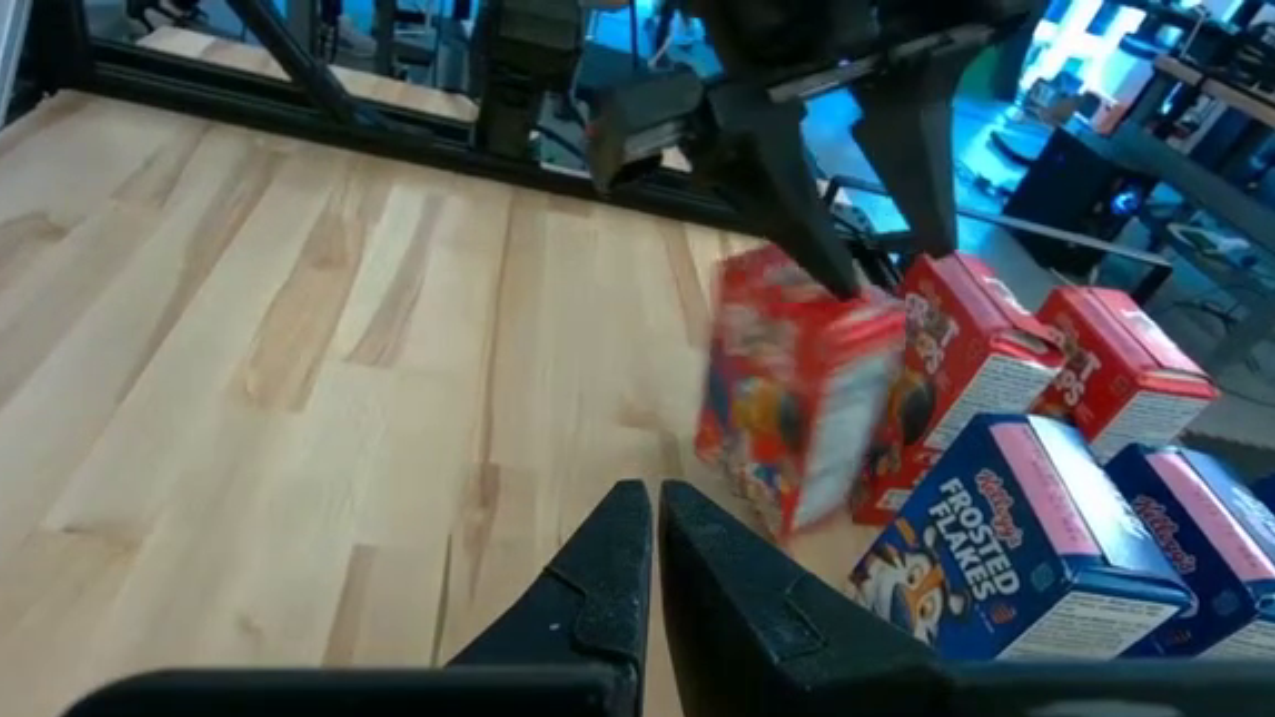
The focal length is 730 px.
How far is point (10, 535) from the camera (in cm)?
30.2
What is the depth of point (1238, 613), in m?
0.22
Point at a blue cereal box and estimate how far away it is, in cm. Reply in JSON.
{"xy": [1015, 568], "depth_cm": 22.3}
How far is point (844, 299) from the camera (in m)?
0.28
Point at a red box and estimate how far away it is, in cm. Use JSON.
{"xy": [808, 346], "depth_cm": 28.2}
